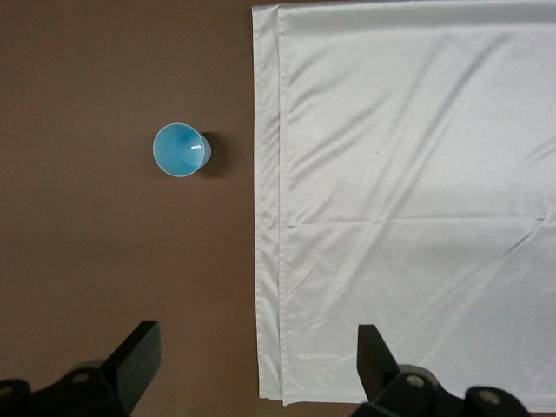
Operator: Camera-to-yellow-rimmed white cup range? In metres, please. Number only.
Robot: no yellow-rimmed white cup visible
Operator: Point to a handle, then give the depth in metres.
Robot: not in the image
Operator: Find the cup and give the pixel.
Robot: (182,150)
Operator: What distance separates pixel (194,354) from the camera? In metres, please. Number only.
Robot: 0.625
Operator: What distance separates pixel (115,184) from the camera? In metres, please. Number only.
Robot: 0.579
